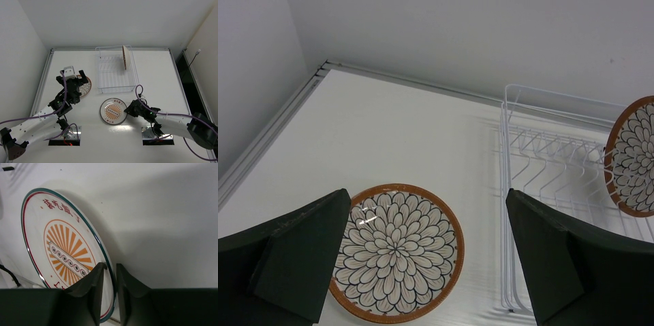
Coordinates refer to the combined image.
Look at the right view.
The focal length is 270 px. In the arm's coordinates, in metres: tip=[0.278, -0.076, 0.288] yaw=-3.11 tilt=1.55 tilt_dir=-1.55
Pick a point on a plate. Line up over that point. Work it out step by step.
Plate: pixel (395, 247)
Spot straight below the gripper: (400, 303)
Error right in the picture ≈ -0.013 m
Error up in the picture ≈ 0.078 m
Picture right, in the arm's axes = (cos(yaw), sin(yaw)) = (cos(-3.11), sin(-3.11)) = (-1.000, -0.032)
Picture up, in the arm's axes = (-sin(yaw), cos(yaw)) = (0.032, -1.000)
Move = error right × picture right + error up × picture up = -0.013 × (-1.000, -0.032) + 0.078 × (0.032, -1.000) = (0.015, -0.078) m
New position = tip + move = (0.278, -0.076) + (0.015, -0.078) = (0.293, -0.154) m
Distance to move = √(0.015² + (-0.078)²) = 0.079 m
Lined up before moving (within 0.02 m)? 0.079 ≥ 0.02, so no
